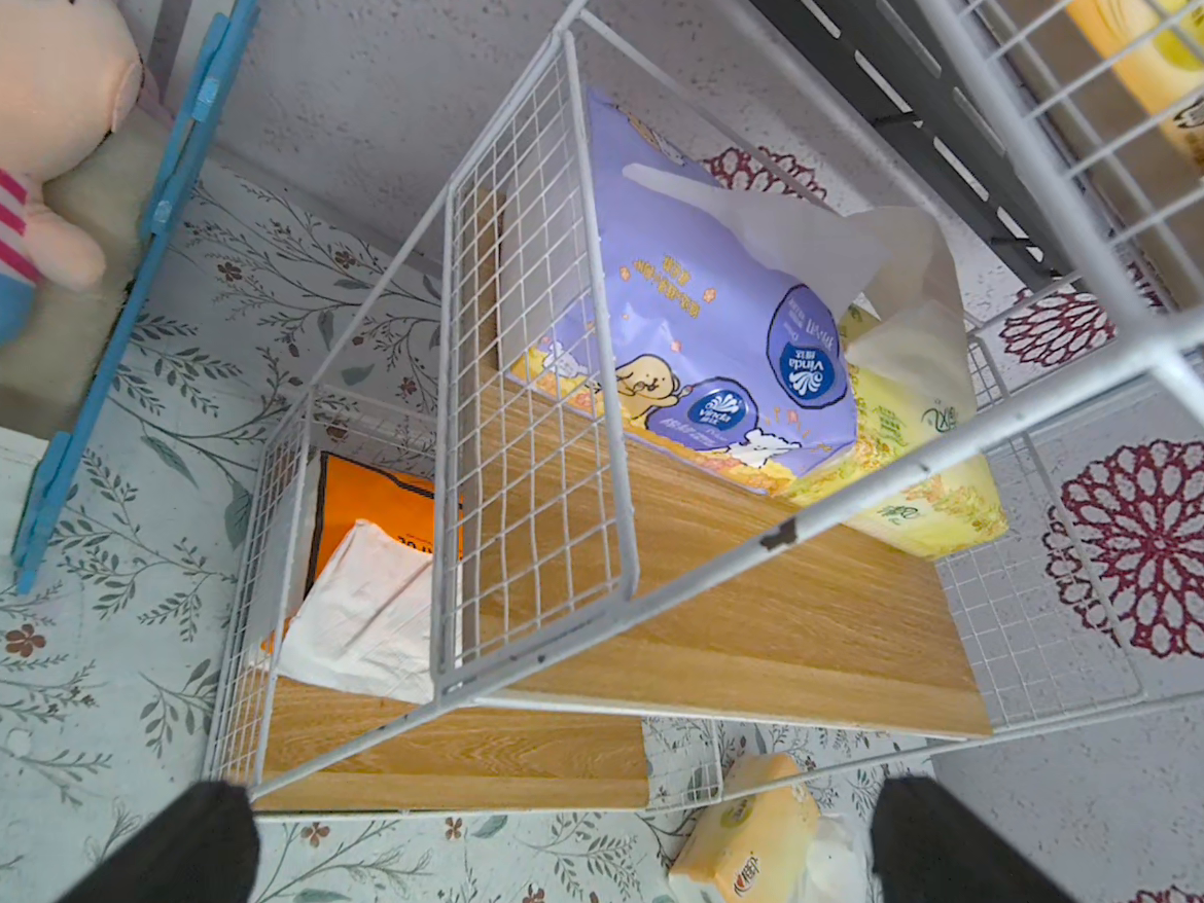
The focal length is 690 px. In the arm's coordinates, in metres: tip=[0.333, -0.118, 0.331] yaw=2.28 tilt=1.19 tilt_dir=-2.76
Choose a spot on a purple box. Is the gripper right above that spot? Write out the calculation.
Purple box: at (711, 325)
Where the gripper would land: (121, 902)
Offset right in the image ≈ 0.075 m
Offset up in the image ≈ 0.144 m
Image right, in the arm's axes = (cos(yaw), sin(yaw)) = (cos(2.28), sin(2.28)) = (-0.651, 0.759)
Image up, in the arm's axes = (-sin(yaw), cos(yaw)) = (-0.759, -0.651)
Move = offset right × image right + offset up × image up = 0.075 × (-0.651, 0.759) + 0.144 × (-0.759, -0.651) = (-0.158, -0.037) m
New position = tip + move = (0.333, -0.118) + (-0.158, -0.037) = (0.175, -0.155) m
Distance to move = √((-0.158)² + (-0.037)²) = 0.162 m
Lined up (within 0.02 m)? 0.162 ≥ 0.02, so no
